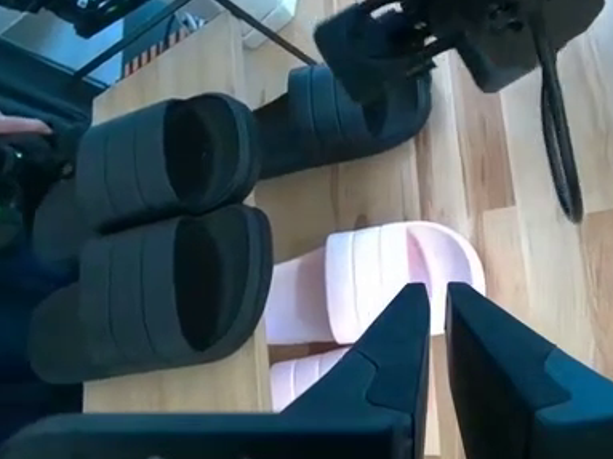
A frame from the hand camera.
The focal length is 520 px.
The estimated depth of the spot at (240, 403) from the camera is 368 millimetres.
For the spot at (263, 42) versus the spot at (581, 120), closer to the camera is the spot at (581, 120).
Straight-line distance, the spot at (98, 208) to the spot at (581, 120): 375 millimetres.
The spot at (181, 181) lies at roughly 384 millimetres from the camera.
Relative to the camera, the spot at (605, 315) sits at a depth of 353 millimetres.
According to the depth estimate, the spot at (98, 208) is 394 millimetres from the camera.
